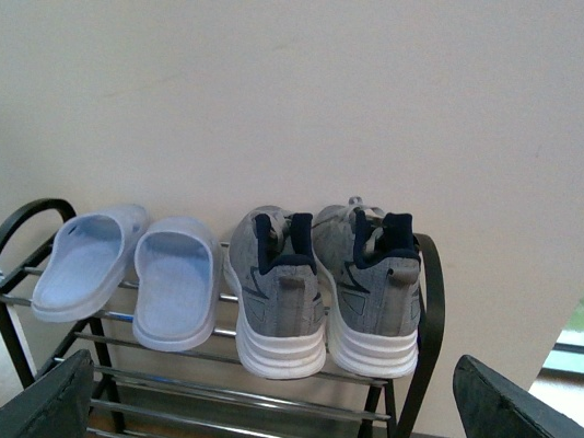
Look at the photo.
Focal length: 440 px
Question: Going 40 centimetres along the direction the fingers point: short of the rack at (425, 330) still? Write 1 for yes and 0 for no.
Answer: 0

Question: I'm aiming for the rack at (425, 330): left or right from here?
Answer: right

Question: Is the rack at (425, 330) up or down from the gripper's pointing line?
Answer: down

